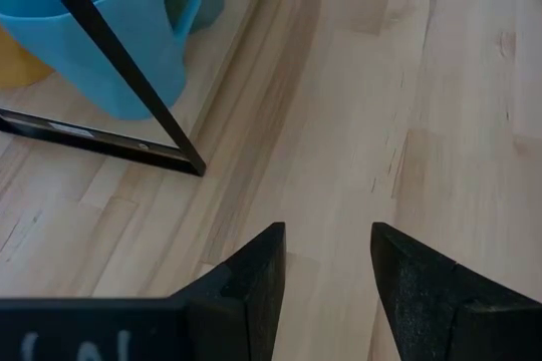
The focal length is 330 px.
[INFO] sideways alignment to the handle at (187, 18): Left 4 inches.
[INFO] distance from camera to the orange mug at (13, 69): 10 inches.
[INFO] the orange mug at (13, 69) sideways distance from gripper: Left 9 inches.
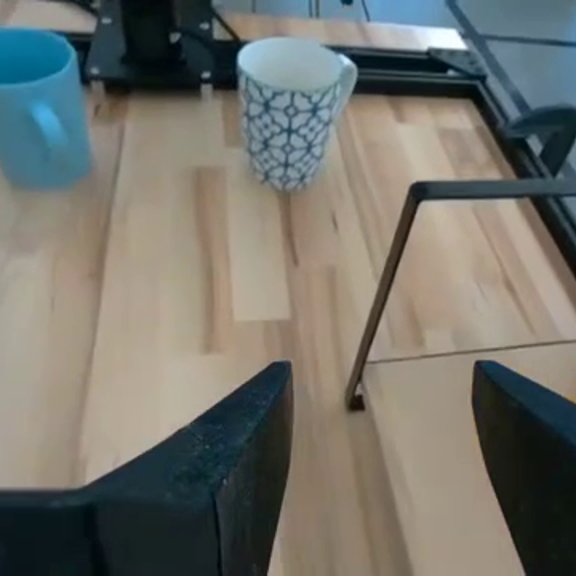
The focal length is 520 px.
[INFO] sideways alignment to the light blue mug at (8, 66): Left 11 inches.
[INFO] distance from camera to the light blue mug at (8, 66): 16 inches.
